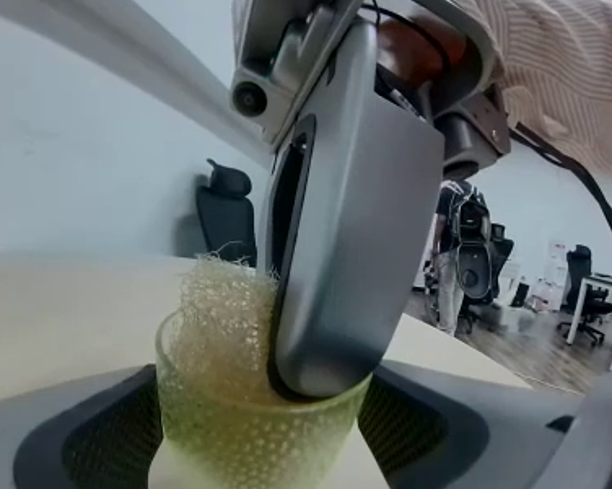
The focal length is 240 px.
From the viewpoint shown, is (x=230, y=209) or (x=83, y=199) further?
(x=230, y=209)

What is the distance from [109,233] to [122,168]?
0.697 feet

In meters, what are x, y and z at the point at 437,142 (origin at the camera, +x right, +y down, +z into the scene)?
(0.040, -0.030, 0.069)

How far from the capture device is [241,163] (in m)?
1.409

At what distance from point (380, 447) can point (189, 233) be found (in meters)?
1.118

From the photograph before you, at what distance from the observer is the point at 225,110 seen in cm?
112.4

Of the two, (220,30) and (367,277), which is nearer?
(367,277)

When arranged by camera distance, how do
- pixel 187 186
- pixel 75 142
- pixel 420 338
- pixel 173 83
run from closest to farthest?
pixel 420 338 < pixel 75 142 < pixel 173 83 < pixel 187 186

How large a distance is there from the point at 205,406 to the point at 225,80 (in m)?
1.180

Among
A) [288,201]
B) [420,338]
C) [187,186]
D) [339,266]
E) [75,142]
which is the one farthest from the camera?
[187,186]

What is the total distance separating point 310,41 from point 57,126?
704mm

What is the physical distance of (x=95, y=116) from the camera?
1.585ft

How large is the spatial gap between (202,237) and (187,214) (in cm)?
16.8

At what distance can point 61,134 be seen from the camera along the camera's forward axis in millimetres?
397

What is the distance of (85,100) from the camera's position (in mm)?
439

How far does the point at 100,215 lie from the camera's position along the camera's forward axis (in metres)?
0.562

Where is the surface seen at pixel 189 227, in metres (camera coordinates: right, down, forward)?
(-0.519, -0.078, 1.018)

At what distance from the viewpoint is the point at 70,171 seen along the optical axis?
0.447 metres

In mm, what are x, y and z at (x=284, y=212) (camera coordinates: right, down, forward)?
(-10, -15, 114)

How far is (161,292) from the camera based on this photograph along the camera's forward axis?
341 millimetres

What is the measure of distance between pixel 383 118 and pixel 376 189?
0.068 feet

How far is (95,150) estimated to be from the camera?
20.02 inches

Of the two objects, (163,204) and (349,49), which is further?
(163,204)
